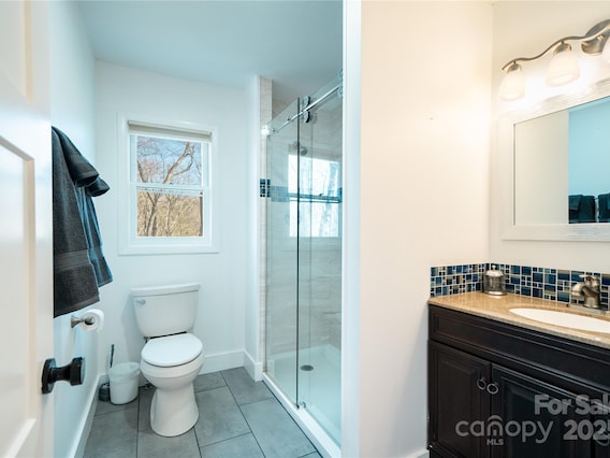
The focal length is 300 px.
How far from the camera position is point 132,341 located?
2355mm

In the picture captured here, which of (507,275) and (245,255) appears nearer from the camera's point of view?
(507,275)

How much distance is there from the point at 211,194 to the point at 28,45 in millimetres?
2028

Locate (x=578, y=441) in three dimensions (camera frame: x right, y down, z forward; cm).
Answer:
(93, 72, 104)

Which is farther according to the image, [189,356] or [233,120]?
[233,120]

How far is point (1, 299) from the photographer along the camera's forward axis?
1.61ft

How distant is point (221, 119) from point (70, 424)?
2.27 metres

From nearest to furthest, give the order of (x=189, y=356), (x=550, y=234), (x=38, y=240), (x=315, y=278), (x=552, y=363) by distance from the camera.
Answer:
(x=38, y=240) → (x=552, y=363) → (x=550, y=234) → (x=189, y=356) → (x=315, y=278)

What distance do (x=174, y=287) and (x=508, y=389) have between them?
6.89 ft

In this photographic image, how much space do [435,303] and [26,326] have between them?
1.51 meters

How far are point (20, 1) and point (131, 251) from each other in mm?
2008

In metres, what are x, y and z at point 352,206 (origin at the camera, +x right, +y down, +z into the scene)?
(0.21, -0.10, 1.37)

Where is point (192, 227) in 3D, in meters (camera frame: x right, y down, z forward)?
(-0.98, -0.01, 2.63)

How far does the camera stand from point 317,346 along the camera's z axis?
217 centimetres

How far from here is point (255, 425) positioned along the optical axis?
6.20 feet

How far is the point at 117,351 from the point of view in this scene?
91.0 inches

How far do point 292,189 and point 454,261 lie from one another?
118cm

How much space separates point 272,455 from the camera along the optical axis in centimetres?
164

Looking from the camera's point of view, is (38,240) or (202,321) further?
(202,321)

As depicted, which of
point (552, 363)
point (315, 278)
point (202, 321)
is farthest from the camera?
point (202, 321)

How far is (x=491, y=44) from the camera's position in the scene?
175 cm

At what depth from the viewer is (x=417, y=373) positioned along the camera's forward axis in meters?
1.51

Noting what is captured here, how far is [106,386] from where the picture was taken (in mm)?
2170
